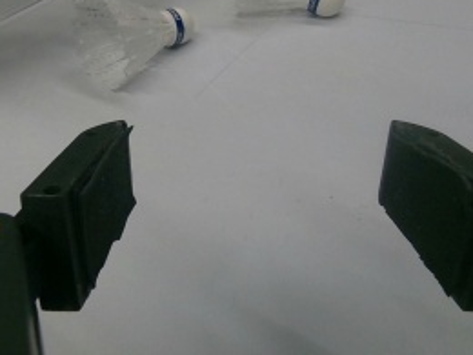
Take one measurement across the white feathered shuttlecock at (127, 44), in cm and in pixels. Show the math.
True size ~ 5.9 cm
Endpoints: (118, 87), (137, 3)
Size in the image = sqrt((137 - 118)**2 + (87 - 3)**2) = 86 px
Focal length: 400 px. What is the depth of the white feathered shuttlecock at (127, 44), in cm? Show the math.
Depth = focal length * true size / size in the image = 400 * 5.9 / 86 = 27.4 cm
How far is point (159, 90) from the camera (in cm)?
25.0
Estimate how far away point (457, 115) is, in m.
0.201
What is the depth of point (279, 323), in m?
0.133
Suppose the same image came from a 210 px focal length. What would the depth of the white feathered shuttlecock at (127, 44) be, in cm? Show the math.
Depth = focal length * true size / size in the image = 210 * 5.9 / 86 = 14.4 cm
